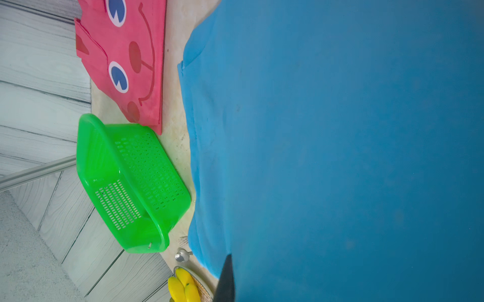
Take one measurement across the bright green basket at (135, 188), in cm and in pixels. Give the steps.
True span ≈ 22.7 cm
Opposite edges: (92, 114), (168, 245)
Span in the image = √((168 - 92)² + (245 - 114)²) = 151 px
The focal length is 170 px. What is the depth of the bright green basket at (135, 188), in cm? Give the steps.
Distance from the camera = focal length · true span / span in the image = 170 · 22.7 / 151 = 25.6 cm
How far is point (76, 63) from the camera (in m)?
0.40
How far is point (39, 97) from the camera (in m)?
0.41
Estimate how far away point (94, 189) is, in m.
0.47
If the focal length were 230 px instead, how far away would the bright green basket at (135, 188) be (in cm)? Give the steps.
Distance from the camera = focal length · true span / span in the image = 230 · 22.7 / 151 = 34.6 cm
